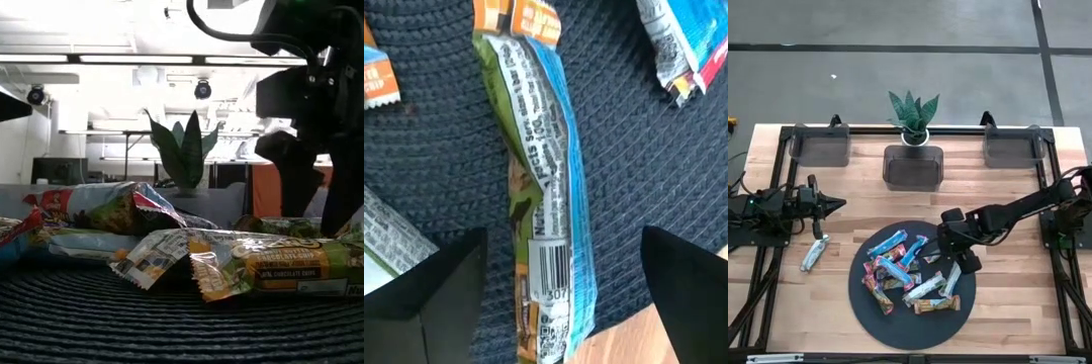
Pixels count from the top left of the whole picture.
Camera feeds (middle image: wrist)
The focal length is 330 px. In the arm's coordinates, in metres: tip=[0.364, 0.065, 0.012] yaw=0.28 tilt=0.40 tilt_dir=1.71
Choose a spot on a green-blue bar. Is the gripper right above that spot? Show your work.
Green-blue bar: at (547, 211)
Going straight down, the gripper lands at: (565, 238)
Offset right in the image ≈ -0.008 m
Offset up in the image ≈ 0.011 m
Image right, in the arm's axes = (cos(yaw), sin(yaw)) = (cos(0.28), sin(0.28)) = (0.961, 0.276)
Image up, in the arm's axes = (-sin(yaw), cos(yaw)) = (-0.276, 0.961)
Move = offset right * image right + offset up * image up = -0.008 * (0.961, 0.276) + 0.011 * (-0.276, 0.961) = (-0.011, 0.008) m
New position = tip + move = (0.364, 0.065) + (-0.011, 0.008) = (0.353, 0.073) m
Distance to move = sqrt((-0.011)^2 + 0.008^2) = 0.014 m
Lined up (within 0.02 m)? 0.014 < 0.02, so yes
